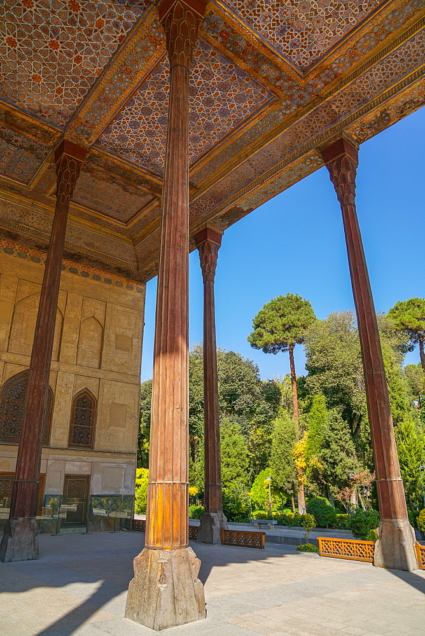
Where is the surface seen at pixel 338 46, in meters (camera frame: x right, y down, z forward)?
(2.36, -5.11, 8.16)

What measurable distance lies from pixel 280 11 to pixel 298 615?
9.00 m

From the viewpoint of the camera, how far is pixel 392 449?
7348 millimetres

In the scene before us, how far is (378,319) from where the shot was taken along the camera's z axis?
30281 mm

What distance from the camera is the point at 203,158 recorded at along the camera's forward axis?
1105cm

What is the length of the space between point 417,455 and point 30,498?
48.7ft

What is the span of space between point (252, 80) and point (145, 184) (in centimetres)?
436

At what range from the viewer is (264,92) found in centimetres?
916

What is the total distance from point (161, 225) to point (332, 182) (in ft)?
18.0

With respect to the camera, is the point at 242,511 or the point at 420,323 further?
the point at 420,323

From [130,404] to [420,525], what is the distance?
9.85 m

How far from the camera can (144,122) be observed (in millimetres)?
9977

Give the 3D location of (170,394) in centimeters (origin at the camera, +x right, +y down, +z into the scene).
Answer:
(-46, 85, 484)

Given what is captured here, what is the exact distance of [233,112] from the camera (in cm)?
969

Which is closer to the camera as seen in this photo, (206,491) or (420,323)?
(206,491)

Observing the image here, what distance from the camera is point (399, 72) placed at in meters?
8.41

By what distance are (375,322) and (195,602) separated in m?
5.78

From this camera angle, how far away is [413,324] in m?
33.7

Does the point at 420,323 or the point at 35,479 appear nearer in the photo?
the point at 35,479

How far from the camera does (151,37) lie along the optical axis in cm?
803

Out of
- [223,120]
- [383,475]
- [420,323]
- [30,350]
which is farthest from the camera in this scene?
[420,323]

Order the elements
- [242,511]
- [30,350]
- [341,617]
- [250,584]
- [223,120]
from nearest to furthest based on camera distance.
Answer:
[341,617] < [250,584] < [223,120] < [30,350] < [242,511]

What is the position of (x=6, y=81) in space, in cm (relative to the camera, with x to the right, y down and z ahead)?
(-425, -488, 896)
